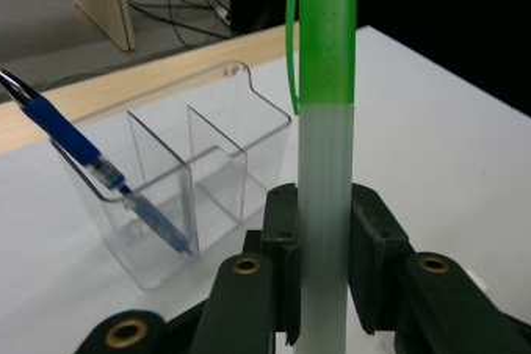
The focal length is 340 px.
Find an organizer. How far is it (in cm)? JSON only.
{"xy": [193, 137], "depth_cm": 23.4}
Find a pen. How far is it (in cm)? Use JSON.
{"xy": [41, 111], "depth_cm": 15.7}
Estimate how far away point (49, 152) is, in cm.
29.0
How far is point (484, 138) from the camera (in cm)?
40.0
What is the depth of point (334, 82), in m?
0.081
